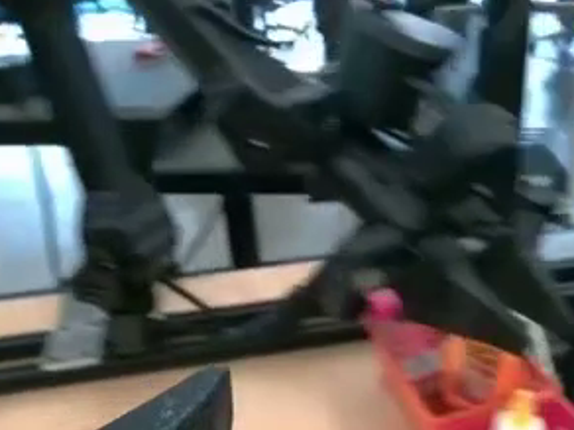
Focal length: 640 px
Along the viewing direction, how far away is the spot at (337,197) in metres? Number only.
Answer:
0.440
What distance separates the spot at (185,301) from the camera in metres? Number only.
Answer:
0.721
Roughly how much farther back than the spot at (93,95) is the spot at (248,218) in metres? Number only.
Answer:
1.030
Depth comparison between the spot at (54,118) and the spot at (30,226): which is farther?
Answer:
spot at (30,226)
